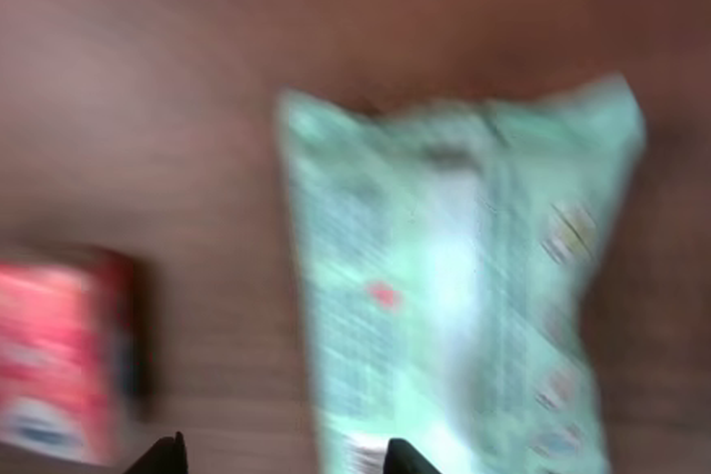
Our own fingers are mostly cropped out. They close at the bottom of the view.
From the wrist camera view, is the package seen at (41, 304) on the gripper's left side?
yes

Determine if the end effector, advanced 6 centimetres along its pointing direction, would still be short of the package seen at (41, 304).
yes

